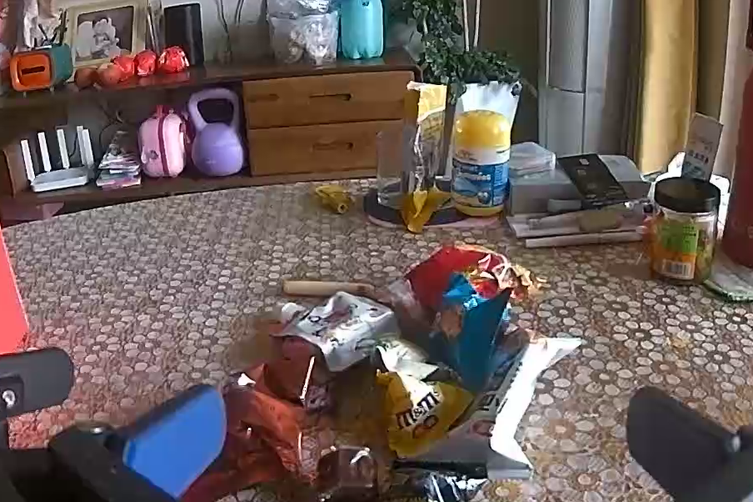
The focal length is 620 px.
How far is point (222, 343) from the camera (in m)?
0.463
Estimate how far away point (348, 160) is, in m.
1.810
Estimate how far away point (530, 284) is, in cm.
47.2
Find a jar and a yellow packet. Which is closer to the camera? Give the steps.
Jar: pixel (680, 229), depth ≈ 51.7 cm
Yellow packet: pixel (421, 409), depth ≈ 35.5 cm
Compare the depths: 35.5 < 51.7
Closer: yellow packet
